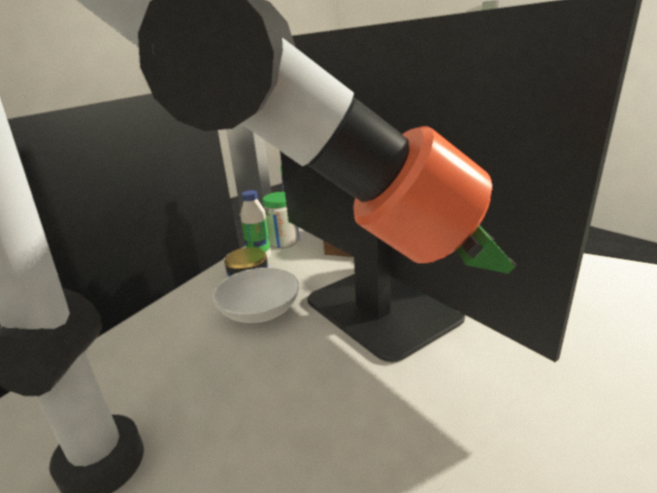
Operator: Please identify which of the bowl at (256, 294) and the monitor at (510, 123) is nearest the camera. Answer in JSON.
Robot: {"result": "monitor"}
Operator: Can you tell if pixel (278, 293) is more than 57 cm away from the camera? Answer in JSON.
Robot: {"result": true}
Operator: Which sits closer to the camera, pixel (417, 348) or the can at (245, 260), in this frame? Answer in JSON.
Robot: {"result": "pixel (417, 348)"}
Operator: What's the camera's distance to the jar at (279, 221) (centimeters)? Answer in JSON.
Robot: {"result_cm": 89}
